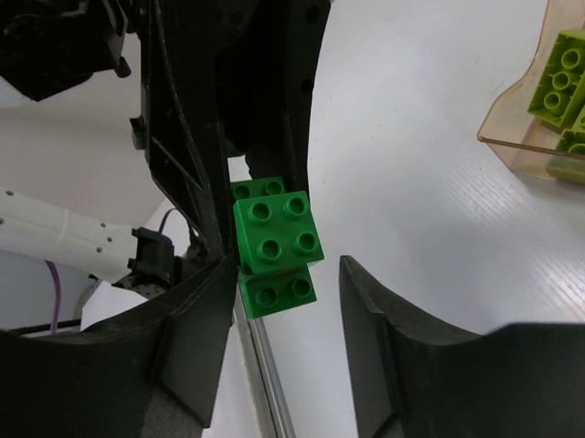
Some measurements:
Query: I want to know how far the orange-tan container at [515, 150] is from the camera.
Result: 258 millimetres
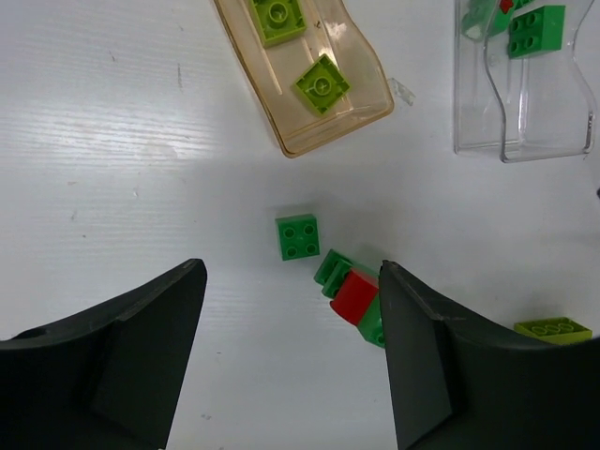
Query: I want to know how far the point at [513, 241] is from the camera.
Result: 360 millimetres
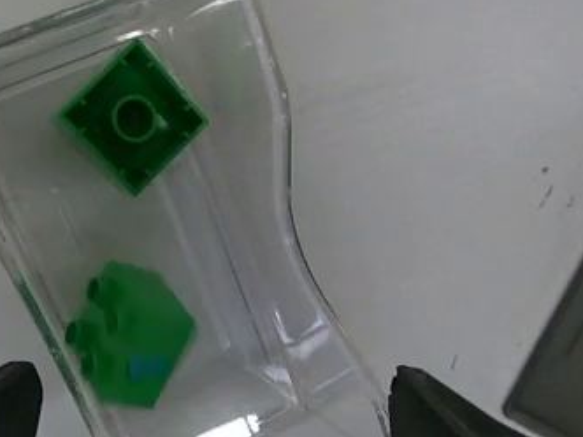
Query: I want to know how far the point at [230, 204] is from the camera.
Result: 241 millimetres
